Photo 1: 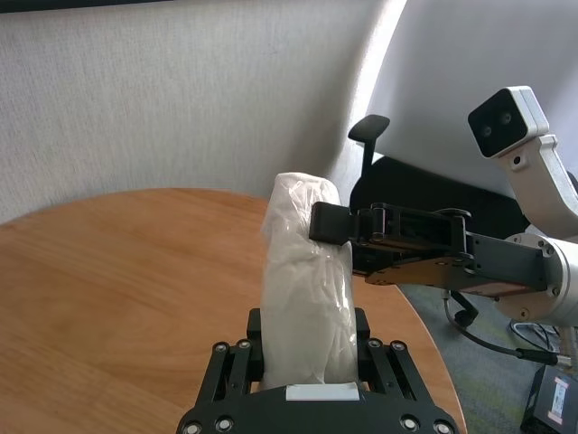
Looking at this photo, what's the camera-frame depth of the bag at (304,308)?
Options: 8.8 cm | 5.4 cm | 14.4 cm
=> 14.4 cm
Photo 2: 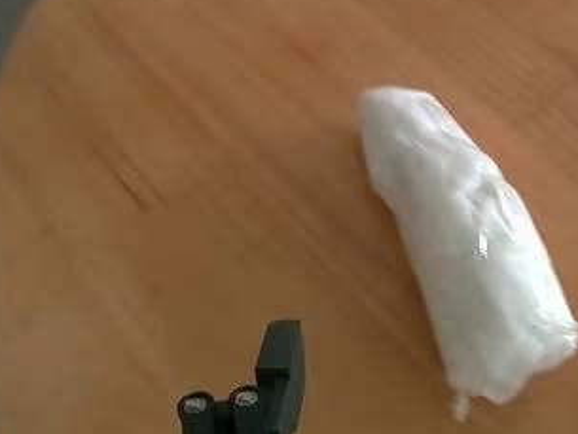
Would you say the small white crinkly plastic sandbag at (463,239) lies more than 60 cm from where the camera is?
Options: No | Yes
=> No
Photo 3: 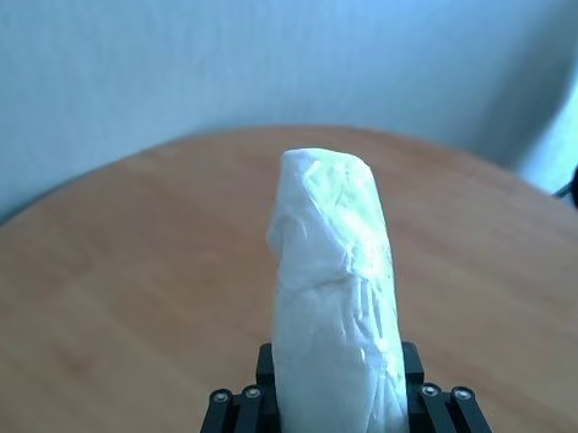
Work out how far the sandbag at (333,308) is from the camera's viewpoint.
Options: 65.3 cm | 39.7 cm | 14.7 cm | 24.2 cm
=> 14.7 cm
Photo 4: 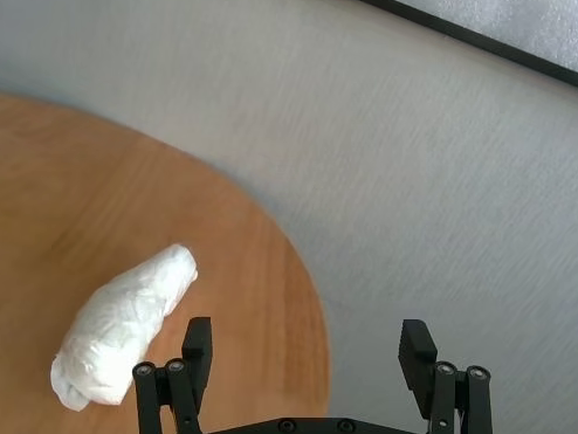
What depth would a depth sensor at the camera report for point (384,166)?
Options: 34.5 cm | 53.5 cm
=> 53.5 cm
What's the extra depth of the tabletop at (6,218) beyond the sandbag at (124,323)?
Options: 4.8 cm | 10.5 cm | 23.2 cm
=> 10.5 cm
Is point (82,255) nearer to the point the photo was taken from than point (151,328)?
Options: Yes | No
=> No
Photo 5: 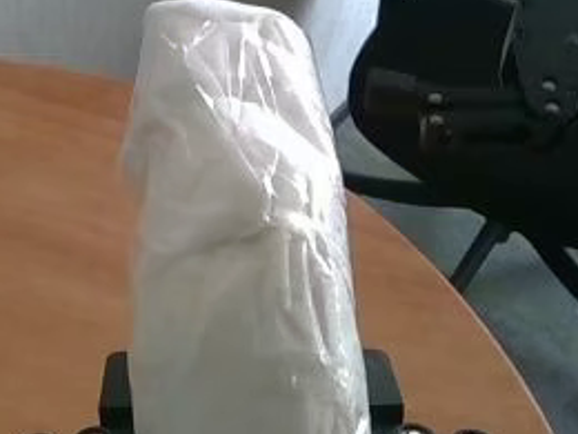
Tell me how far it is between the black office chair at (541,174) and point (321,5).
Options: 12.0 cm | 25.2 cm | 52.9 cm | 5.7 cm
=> 52.9 cm
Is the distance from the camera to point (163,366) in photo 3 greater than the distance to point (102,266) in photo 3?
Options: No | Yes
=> No
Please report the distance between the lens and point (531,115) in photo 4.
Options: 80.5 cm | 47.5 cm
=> 47.5 cm
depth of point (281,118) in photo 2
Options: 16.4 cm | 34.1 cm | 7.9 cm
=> 34.1 cm
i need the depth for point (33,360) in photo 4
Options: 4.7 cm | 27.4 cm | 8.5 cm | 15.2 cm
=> 27.4 cm
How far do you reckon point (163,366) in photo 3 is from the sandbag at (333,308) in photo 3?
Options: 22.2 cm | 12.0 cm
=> 22.2 cm
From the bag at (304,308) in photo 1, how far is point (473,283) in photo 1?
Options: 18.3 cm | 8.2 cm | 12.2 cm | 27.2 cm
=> 12.2 cm
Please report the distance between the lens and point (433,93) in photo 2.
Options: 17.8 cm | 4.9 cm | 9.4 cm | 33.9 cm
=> 33.9 cm
